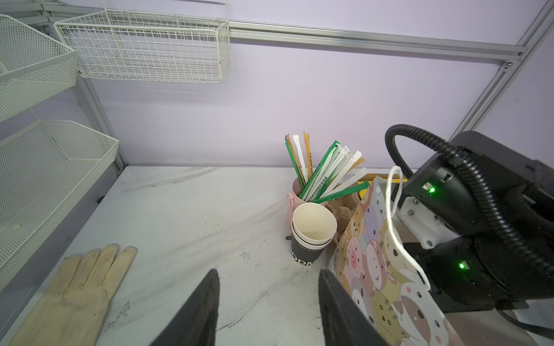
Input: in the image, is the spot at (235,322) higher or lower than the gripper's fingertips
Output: The spot at (235,322) is lower in the image.
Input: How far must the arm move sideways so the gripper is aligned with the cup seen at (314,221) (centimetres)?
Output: 10.0 centimetres to the right, roughly.
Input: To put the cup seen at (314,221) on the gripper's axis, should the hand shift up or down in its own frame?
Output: Go down.
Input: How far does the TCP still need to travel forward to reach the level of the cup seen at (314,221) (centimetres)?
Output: I'd say 27.9 centimetres.
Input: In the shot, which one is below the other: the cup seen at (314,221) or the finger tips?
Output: The finger tips appear below the cup seen at (314,221) in the shot.
